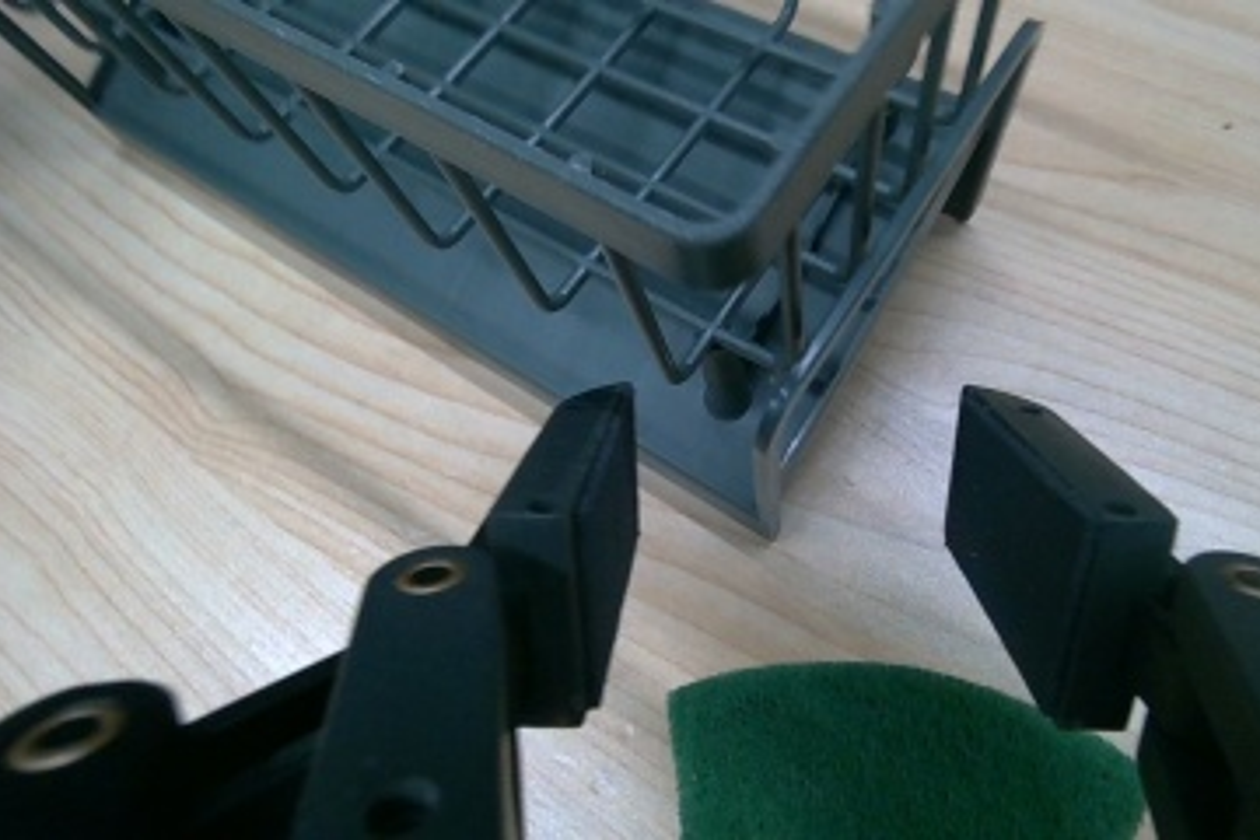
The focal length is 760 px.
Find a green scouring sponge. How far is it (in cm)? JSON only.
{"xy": [834, 747], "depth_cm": 9.9}
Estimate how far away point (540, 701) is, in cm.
7.2
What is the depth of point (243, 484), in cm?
17.9
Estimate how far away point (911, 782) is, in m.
0.096
